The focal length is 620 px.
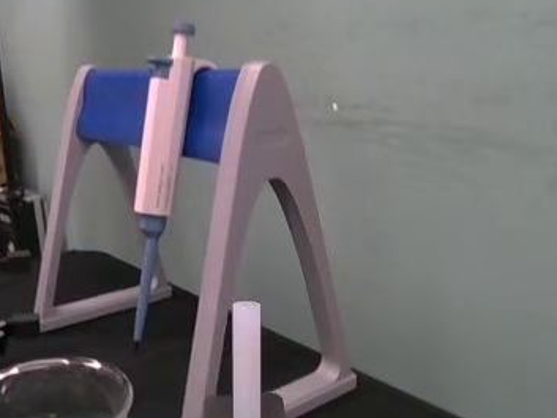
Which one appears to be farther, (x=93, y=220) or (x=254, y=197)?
(x=93, y=220)

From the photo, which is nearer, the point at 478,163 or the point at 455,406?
the point at 478,163

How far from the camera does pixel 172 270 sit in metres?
1.26

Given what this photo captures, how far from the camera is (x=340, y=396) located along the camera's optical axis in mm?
520

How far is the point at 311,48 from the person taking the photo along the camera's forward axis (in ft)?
2.87

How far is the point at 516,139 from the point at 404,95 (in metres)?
0.15

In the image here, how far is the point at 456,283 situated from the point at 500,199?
123 mm

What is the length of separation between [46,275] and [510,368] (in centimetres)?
53.5

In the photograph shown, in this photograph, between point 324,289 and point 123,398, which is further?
point 324,289

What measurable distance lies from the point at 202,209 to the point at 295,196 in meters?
0.71

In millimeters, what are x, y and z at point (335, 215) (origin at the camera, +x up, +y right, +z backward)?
(-9, 79, -910)

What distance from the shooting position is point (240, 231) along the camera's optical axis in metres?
0.43

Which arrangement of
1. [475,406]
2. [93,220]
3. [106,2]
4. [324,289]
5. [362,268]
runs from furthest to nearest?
1. [93,220]
2. [106,2]
3. [362,268]
4. [475,406]
5. [324,289]

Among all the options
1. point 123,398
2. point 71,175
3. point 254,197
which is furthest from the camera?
point 71,175

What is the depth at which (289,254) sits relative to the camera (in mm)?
985

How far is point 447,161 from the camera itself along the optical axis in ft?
2.48

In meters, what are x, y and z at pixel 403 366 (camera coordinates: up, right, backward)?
(-0.214, 0.167, -0.875)

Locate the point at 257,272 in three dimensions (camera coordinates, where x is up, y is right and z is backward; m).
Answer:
(-0.106, -0.037, -1.053)

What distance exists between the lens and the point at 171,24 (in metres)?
1.11

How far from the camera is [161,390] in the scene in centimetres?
52.9

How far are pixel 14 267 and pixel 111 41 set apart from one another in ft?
2.94

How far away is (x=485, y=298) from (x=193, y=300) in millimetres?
342

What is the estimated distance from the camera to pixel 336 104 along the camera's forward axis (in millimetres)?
864
